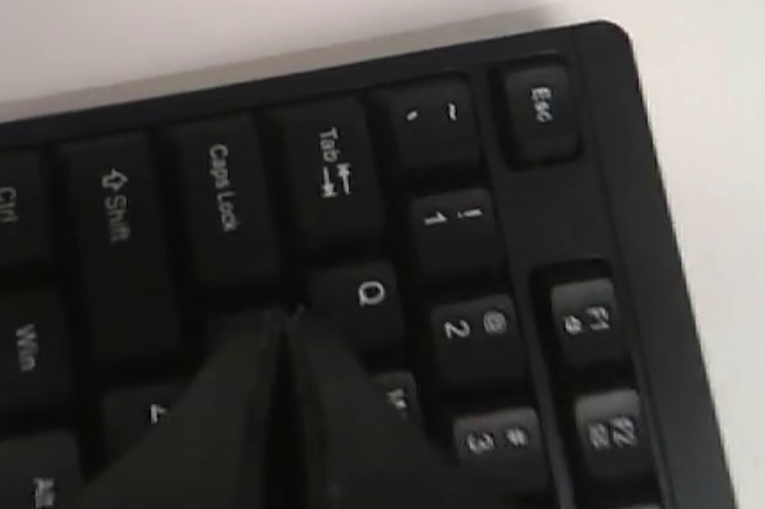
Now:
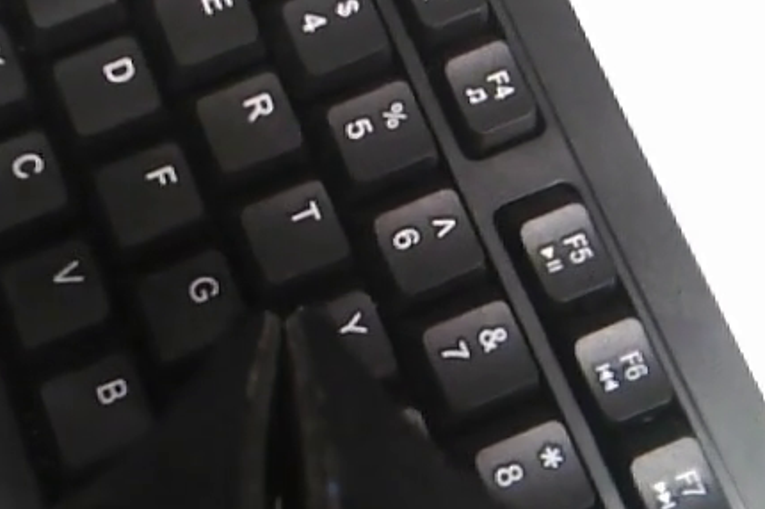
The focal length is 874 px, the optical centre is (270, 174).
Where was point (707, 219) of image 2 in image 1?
out of view
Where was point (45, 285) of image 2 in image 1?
out of view
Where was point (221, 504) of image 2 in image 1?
on the gripper
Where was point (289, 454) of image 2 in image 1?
on the gripper
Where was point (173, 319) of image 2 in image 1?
out of view
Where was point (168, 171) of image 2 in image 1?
out of view
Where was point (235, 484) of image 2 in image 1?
on the gripper
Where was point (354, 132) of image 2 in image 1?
out of view
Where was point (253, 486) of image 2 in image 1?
on the gripper
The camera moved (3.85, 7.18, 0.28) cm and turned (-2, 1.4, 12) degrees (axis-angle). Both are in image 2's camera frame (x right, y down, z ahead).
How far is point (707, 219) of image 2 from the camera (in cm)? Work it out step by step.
Match in image 1: out of view, so can't triangulate
Estimated depth ~ 15.5 cm
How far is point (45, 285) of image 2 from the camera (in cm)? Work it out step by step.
Match in image 1: out of view, so can't triangulate
Estimated depth ~ 13.1 cm
